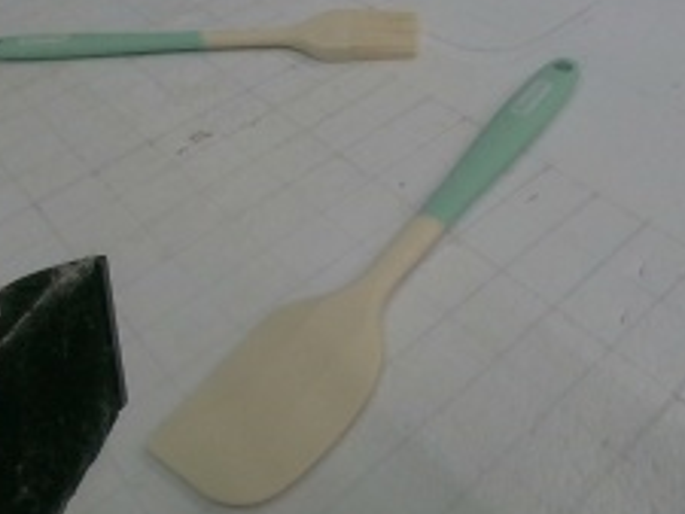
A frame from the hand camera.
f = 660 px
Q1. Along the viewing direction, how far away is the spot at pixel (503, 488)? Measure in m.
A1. 0.157 meters.

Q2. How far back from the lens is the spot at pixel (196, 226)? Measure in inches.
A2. 8.9 inches.

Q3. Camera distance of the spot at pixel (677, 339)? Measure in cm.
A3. 18.0 centimeters.

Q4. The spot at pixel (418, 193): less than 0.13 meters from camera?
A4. No.

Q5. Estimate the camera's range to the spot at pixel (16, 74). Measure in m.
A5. 0.299 meters.

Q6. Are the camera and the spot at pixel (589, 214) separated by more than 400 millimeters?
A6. No.

